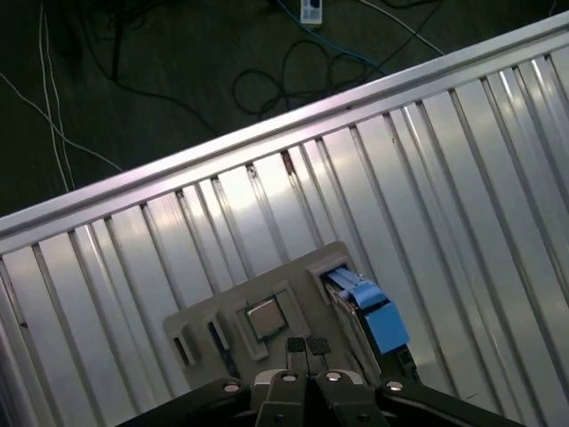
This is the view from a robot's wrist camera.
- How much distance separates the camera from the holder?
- ~36.0 cm
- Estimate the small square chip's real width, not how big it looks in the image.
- ~3.2 cm
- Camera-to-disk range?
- ~22.1 cm
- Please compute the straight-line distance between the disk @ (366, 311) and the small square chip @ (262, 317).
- ~15.9 cm
